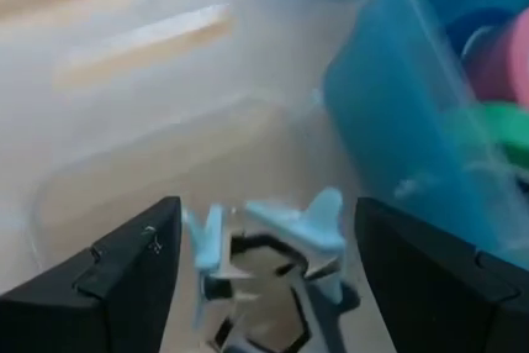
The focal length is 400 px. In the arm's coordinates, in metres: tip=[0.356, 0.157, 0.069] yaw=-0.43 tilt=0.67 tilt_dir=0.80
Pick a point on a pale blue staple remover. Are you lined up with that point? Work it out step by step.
Pale blue staple remover: pixel (322, 222)
Going straight down, the gripper lands at: (247, 228)
Error right in the picture: about 0.022 m
Error up in the picture: about 0.001 m
Picture right, in the arm's axes = (cos(yaw), sin(yaw)) = (cos(-0.43), sin(-0.43)) = (0.909, -0.417)
Picture up, in the arm's axes = (-sin(yaw), cos(yaw)) = (0.417, 0.909)
Move = error right * picture right + error up * picture up = 0.022 * (0.909, -0.417) + 0.001 * (0.417, 0.909) = (0.020, -0.008) m
New position = tip + move = (0.356, 0.157) + (0.020, -0.008) = (0.376, 0.149) m
Length of the move = sqrt(0.020^2 + (-0.008)^2) = 0.022 m
Lined up (within 0.02 m)? 0.022 >= 0.02, so no
